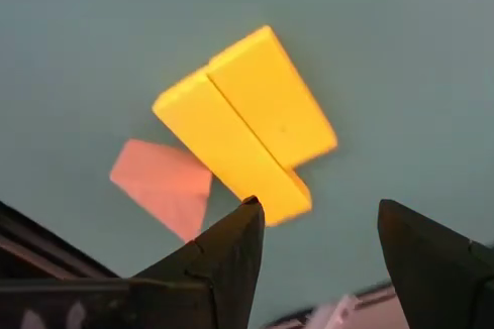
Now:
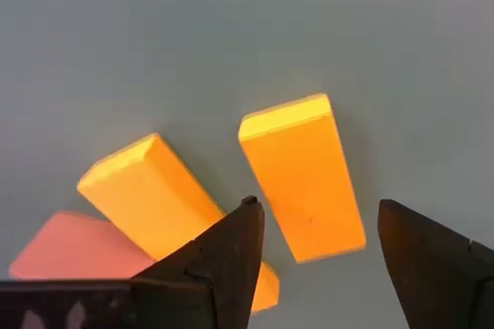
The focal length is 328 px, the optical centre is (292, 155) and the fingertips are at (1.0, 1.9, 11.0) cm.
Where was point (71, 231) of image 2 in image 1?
[144, 154]
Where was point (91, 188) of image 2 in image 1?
[164, 109]
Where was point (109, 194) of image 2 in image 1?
[179, 114]
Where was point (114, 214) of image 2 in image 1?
[182, 133]
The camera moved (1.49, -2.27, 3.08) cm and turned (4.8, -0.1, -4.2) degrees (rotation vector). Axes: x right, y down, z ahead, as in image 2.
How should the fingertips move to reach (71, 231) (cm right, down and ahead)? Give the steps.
Match in image 1: (144, 154)
Lens distortion: small
Corrected for the turn = (144, 154) rotated by (-4.8, 0.1, 4.2) degrees = (144, 171)
Shift in x = 144 - 71 = 73 px
Pixels from centre = 144 - 292 = -148 px
Depth = (focal length * move right - pixels from centre * move ahead) / shift = (328 * 1.49 - (-148) * 3.08) / 73 = (488.72 - (-455.84)) / 73 = 944.56 / 73 = 12.9 cm
Right of the camera = (x - centre x) * depth / focal length = (71 - 292) * 12.9 / 328 = -8.7 cm
Down from the camera = (y - centre y) * depth / focal length = (231 - 155) * 12.9 / 328 = 3.0 cm
From the fingertips = (right, down, depth) - fingertips = (-8.7, 3.0, 12.9) - (1.0, 1.9, 11.0) = (-9.7, 1.1, 1.9) cm
Between the fingers? no
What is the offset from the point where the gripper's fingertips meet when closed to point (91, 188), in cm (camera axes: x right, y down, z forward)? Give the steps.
Match in image 1: (164, 109)
Lens distortion: small
Corrected for the turn = (164, 109) rotated by (-4.8, 0.1, 4.2) degrees = (169, 128)
Shift in x = 169 - 91 = 78 px
Pixels from centre = 169 - 292 = -123 px
Depth = (focal length * move right - pixels from centre * move ahead) / shift = (328 * 1.49 - (-123) * 3.08) / 78 = (488.72 - (-378.84)) / 78 = 867.56 / 78 = 11.1 cm
Right of the camera = (x - centre x) * depth / focal length = (91 - 292) * 11.1 / 328 = -6.8 cm
Down from the camera = (y - centre y) * depth / focal length = (188 - 155) * 11.1 / 328 = 1.1 cm
From the fingertips = (right, down, depth) - fingertips = (-6.8, 1.1, 11.1) - (1.0, 1.9, 11.0) = (-7.8, -0.8, 0.1) cm
Between the fingers? no
